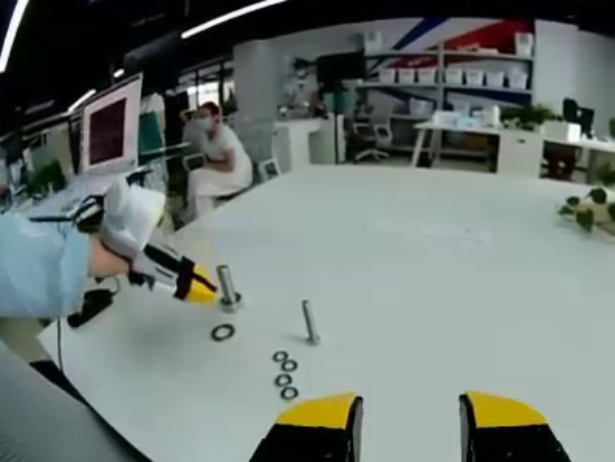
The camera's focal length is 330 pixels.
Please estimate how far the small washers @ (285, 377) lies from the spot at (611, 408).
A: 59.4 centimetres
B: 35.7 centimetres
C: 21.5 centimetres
B
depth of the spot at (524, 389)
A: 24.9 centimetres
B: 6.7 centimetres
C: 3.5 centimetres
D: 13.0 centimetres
A
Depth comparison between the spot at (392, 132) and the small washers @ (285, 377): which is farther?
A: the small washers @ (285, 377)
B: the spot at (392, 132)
B
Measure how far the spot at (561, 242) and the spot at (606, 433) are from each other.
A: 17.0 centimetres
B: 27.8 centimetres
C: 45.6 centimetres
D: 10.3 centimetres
C
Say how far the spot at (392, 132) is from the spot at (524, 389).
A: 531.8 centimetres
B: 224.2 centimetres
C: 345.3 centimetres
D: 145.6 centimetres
A
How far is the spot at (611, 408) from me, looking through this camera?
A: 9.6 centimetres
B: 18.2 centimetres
B
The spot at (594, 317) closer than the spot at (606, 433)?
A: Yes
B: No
B
